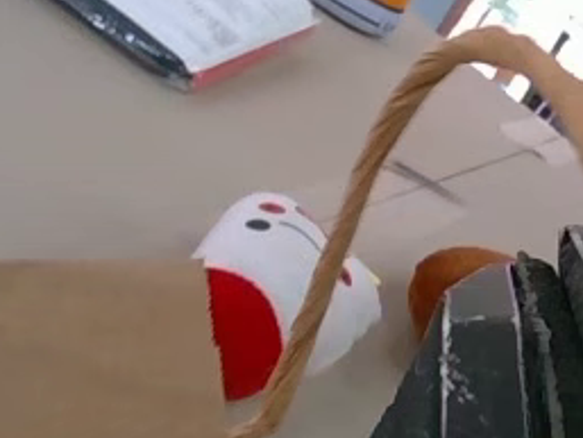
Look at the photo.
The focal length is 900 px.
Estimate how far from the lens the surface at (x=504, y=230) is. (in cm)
55.4 centimetres
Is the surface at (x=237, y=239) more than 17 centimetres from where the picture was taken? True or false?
true
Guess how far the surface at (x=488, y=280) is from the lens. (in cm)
8.1 centimetres
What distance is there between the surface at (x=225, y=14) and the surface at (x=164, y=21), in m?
0.050 metres
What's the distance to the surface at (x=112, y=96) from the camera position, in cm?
45.3 centimetres
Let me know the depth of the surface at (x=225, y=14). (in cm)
53.5 centimetres
